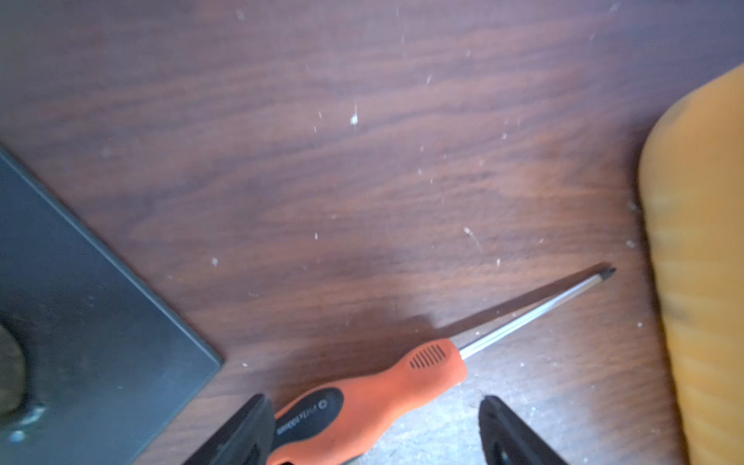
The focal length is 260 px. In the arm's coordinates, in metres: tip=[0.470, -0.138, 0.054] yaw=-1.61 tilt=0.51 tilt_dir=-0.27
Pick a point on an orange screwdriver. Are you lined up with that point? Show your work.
Orange screwdriver: at (402, 374)
Going straight down, the gripper lands at: (367, 374)
Offset right in the picture ≈ 0.016 m
Offset up in the picture ≈ 0.000 m
Picture right, in the arm's axes = (cos(yaw), sin(yaw)) = (cos(-1.61), sin(-1.61)) = (-0.039, -0.999)
Picture up, in the arm's axes = (-sin(yaw), cos(yaw)) = (0.999, -0.039)
Move = offset right · picture right + offset up · picture up = 0.016 · (-0.039, -0.999) + 0.000 · (0.999, -0.039) = (-0.001, -0.016) m
Goal = tip + move = (0.470, -0.138) + (-0.001, -0.016) = (0.469, -0.154) m
Length of the move = √((-0.001)² + (-0.016)²) = 0.016 m
Lined up (within 0.02 m)? 0.016 < 0.02, so yes
